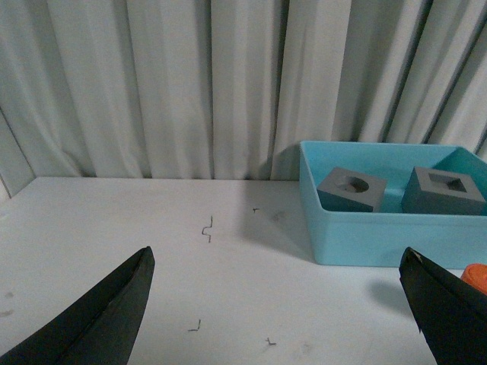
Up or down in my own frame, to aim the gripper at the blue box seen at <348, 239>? down
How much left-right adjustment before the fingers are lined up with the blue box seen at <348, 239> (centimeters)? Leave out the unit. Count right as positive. +13.5
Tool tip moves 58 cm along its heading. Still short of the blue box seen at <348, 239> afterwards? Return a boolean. false
